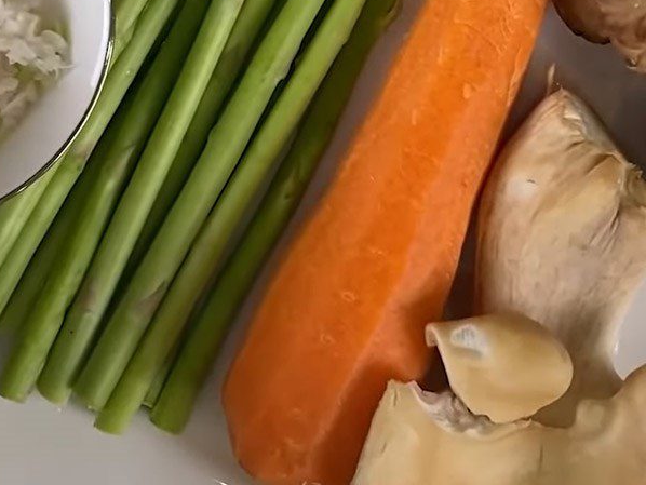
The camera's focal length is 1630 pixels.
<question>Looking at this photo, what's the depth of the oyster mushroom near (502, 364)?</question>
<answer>about 385 millimetres</answer>
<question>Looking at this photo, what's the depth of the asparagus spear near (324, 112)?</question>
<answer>about 410 millimetres</answer>
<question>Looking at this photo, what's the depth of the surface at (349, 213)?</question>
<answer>about 404 millimetres</answer>
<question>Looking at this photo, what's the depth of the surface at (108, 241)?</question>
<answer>about 401 millimetres</answer>
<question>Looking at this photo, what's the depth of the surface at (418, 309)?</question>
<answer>about 407 millimetres</answer>
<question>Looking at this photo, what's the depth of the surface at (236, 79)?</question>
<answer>about 406 millimetres</answer>
